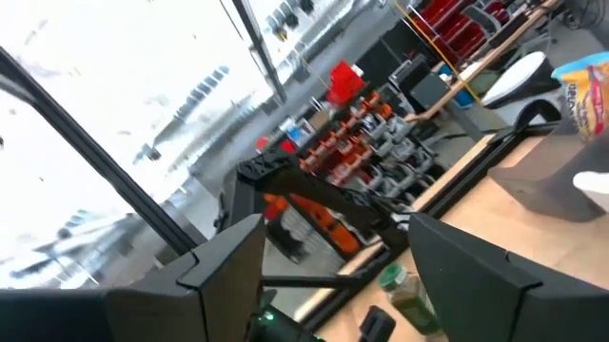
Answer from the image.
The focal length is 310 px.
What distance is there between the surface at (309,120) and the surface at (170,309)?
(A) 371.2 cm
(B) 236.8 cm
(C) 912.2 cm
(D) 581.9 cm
B
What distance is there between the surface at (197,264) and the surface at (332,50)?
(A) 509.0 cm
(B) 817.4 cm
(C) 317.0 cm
A
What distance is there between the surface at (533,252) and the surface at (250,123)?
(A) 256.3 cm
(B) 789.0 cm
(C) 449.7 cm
C
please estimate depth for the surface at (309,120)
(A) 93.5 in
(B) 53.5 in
A
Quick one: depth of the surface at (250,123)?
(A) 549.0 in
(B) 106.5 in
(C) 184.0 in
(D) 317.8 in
C
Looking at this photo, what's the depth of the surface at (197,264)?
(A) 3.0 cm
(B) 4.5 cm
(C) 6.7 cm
C
